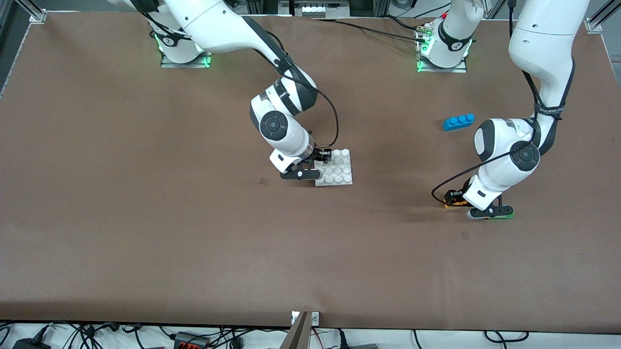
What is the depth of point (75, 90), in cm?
123.6
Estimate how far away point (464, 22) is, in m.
1.058
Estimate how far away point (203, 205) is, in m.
1.083
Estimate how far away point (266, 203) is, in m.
1.083
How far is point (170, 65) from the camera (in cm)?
127.1
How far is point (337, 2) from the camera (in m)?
2.256
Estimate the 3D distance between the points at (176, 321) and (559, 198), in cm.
132.0
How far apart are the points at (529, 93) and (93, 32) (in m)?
1.774
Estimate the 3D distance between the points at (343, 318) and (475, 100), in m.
0.928
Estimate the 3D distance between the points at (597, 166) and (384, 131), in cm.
76.3
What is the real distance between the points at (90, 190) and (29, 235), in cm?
22.8
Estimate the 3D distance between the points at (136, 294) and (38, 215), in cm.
45.4
